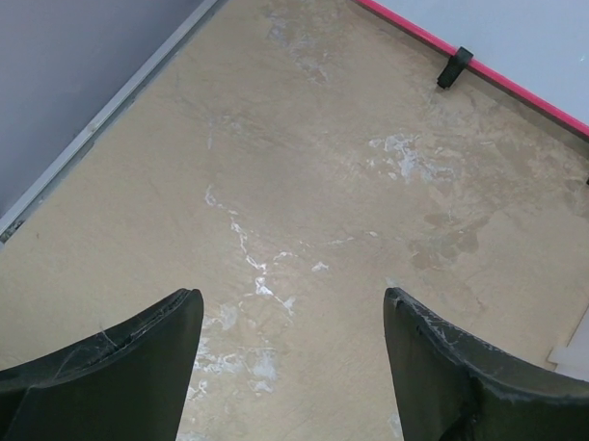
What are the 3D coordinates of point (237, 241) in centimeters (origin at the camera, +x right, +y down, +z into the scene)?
(-4.6, 1.7, 34.1)

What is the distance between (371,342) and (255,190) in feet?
0.508

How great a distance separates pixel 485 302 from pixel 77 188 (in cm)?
35.0

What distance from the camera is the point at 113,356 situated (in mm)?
84

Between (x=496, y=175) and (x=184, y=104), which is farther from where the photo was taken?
(x=184, y=104)

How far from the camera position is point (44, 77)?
1.126ft

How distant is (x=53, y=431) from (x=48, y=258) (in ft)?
1.070

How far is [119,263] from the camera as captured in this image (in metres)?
0.342

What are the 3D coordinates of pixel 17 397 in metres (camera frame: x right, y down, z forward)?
(-0.037, 0.024, 0.056)

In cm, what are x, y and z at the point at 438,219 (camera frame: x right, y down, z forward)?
(11.9, -0.1, 33.8)

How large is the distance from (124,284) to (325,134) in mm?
207

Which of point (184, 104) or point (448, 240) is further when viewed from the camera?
point (184, 104)

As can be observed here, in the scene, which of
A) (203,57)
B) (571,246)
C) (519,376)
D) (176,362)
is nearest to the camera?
(519,376)

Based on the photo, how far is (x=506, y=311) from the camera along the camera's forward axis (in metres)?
0.320

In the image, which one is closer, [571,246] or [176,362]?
[176,362]

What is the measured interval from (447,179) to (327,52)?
0.513ft

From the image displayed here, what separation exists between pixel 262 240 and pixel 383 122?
145mm

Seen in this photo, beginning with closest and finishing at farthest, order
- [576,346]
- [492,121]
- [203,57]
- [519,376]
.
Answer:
[519,376] < [576,346] < [492,121] < [203,57]

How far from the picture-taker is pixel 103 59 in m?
0.376

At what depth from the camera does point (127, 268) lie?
341 mm

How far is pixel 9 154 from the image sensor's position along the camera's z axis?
360mm

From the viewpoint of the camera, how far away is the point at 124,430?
8.8cm

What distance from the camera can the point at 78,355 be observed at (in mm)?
85
